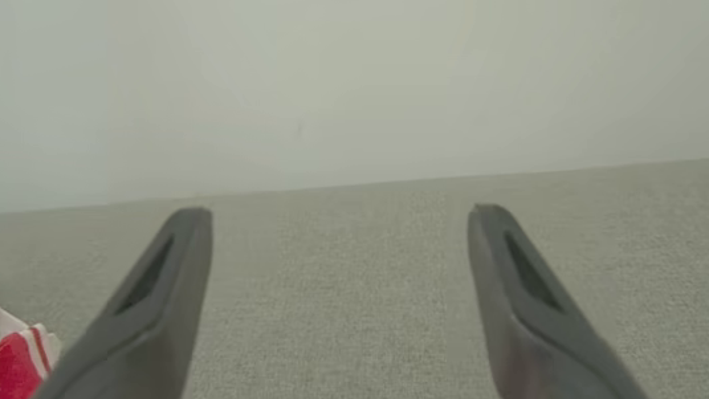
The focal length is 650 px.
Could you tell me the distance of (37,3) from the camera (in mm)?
592

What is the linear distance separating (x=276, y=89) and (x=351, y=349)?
0.353 m

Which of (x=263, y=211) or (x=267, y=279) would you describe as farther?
(x=263, y=211)

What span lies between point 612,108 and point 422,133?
0.559 ft

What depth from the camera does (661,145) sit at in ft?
1.909

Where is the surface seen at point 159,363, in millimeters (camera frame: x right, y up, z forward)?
(-25, -21, 84)

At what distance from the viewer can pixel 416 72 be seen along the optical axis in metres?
0.582

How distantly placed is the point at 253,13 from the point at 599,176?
1.064ft

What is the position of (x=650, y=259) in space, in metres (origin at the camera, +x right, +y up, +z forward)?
(0.157, -0.031, 0.342)

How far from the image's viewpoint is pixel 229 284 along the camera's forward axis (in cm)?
36.7

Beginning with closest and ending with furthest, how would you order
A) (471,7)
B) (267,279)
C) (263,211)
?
(267,279) < (263,211) < (471,7)

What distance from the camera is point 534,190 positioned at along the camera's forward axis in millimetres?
437

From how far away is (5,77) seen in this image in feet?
2.047

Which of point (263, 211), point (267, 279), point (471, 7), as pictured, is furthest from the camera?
point (471, 7)

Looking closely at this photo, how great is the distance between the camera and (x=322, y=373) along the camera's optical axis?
0.291 m

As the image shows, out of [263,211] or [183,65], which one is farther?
[183,65]

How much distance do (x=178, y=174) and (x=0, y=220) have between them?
0.578ft

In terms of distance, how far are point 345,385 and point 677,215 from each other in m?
0.233

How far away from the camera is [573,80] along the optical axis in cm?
56.8

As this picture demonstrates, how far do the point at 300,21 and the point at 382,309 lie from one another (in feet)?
1.089

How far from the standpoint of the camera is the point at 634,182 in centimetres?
43.3

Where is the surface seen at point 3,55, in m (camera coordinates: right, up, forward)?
(-0.331, 0.137, 0.616)

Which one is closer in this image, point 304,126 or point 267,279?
point 267,279
